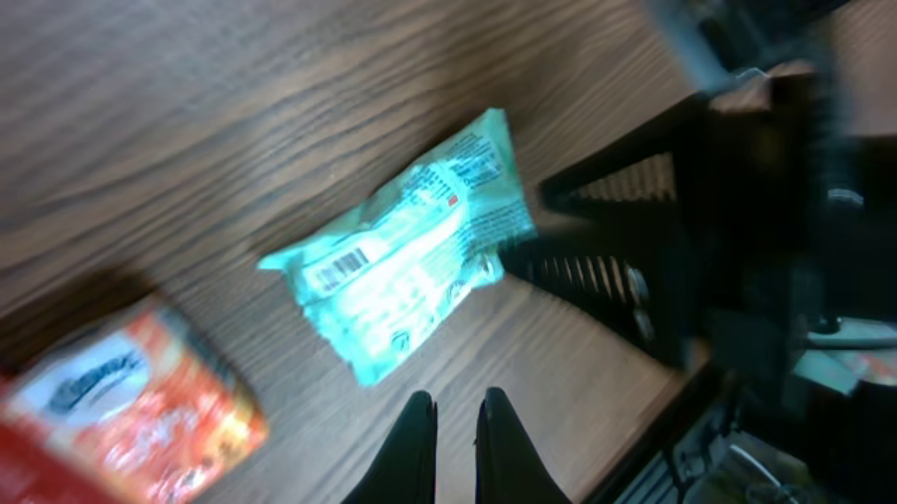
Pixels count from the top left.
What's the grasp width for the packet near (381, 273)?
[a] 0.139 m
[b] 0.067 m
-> [b]
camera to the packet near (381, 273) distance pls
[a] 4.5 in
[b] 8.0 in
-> [b]
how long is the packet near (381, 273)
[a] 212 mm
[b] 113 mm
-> [b]
